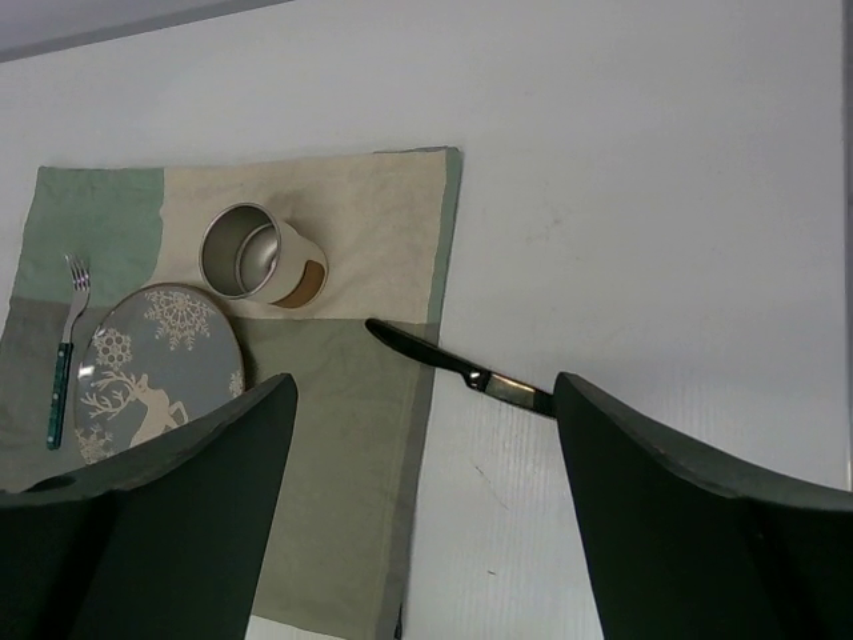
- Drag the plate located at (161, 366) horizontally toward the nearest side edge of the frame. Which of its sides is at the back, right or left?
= right
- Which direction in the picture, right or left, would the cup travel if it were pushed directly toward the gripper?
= right
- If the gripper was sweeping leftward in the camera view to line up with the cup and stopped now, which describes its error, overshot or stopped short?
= stopped short
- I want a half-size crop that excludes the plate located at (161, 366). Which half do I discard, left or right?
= left
